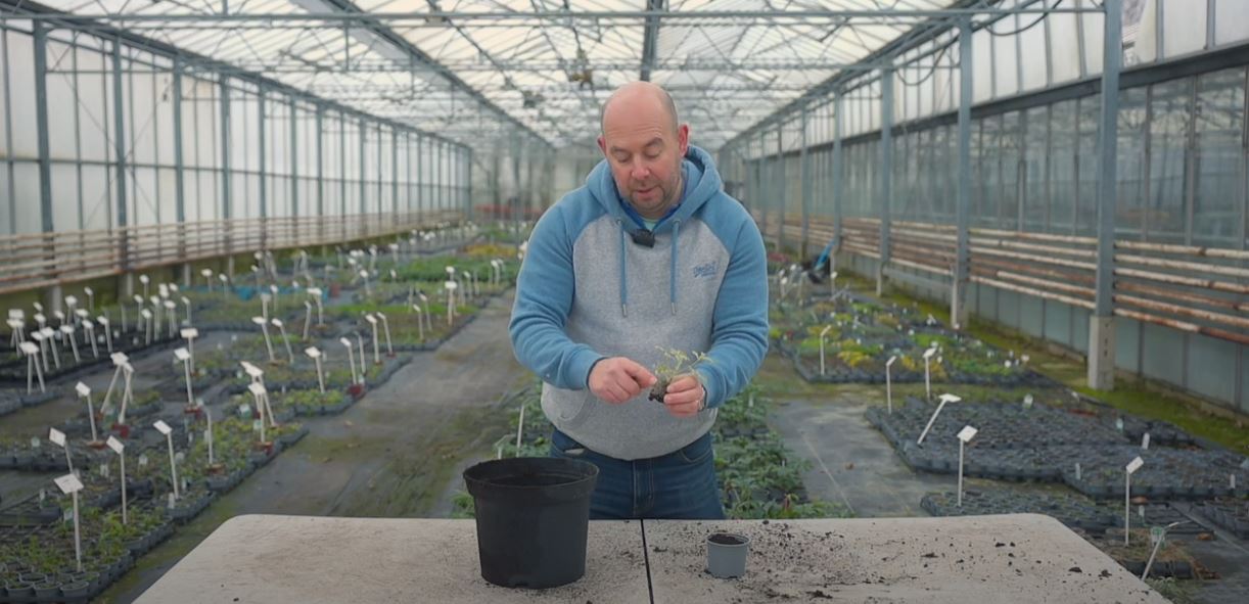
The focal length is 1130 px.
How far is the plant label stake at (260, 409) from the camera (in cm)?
736.7
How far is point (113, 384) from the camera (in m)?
7.232
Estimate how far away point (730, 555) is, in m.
2.385
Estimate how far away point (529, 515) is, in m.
2.268
